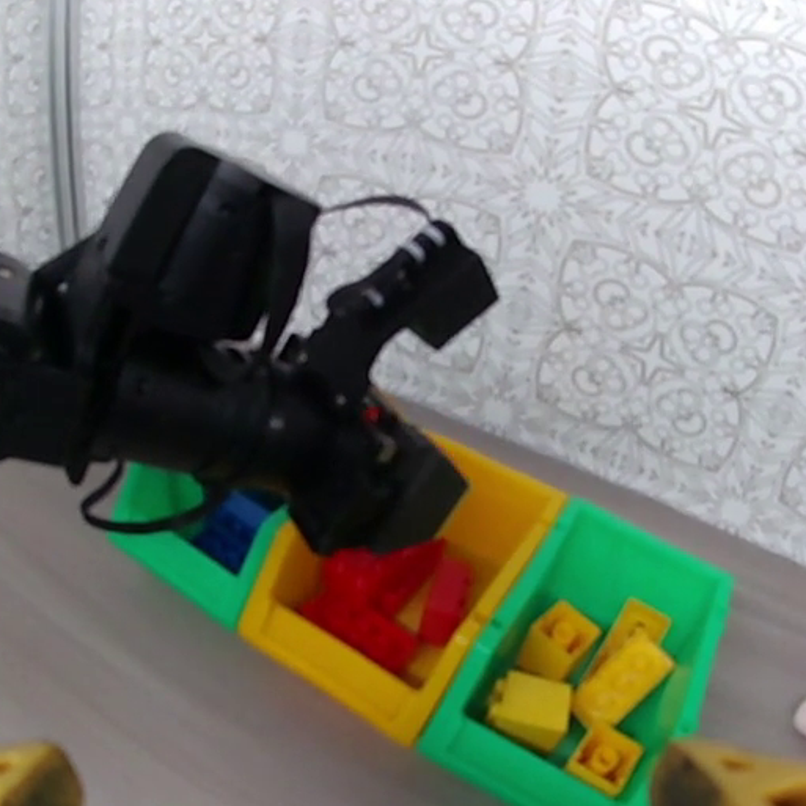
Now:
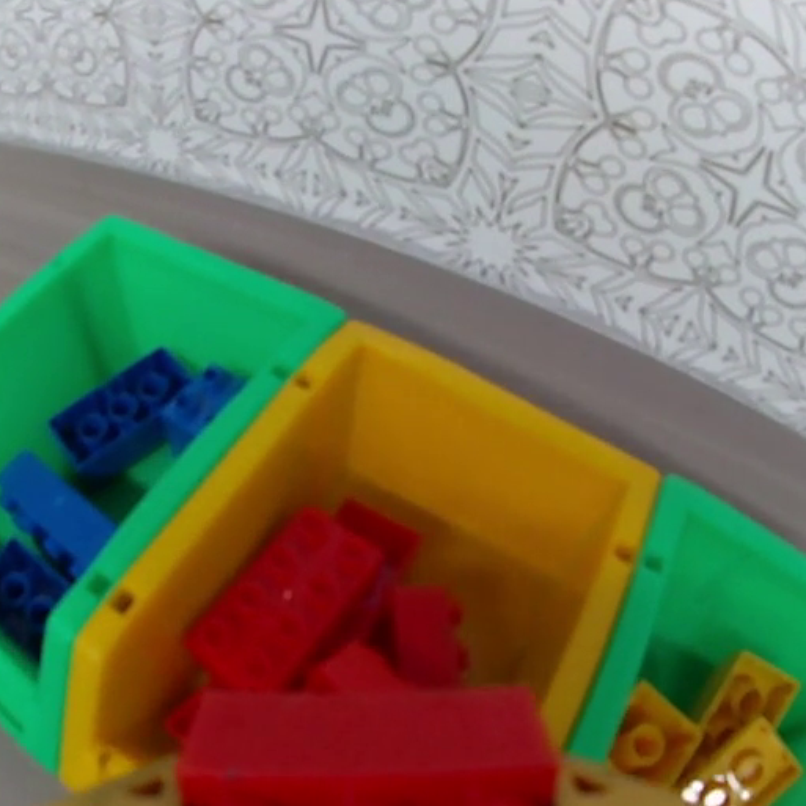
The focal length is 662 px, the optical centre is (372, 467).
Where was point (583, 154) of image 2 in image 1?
[551, 349]
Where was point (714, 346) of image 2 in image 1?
[642, 470]
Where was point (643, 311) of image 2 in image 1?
[594, 451]
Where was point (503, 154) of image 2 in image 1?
[504, 351]
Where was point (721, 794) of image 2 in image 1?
[622, 676]
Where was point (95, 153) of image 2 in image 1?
hidden
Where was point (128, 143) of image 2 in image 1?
hidden
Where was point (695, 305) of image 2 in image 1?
[626, 443]
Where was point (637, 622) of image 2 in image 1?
[549, 549]
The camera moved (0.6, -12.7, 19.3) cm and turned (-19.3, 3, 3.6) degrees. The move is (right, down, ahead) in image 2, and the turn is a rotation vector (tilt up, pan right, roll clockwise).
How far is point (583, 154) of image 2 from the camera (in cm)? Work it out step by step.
Same point in image 1: (551, 349)
Lens distortion: too large to triangulate
Depth by eye ≈ 29.8 cm
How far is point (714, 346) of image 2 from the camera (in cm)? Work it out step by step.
Same point in image 1: (642, 470)
Lens distortion: too large to triangulate
Depth by eye ≈ 34.6 cm
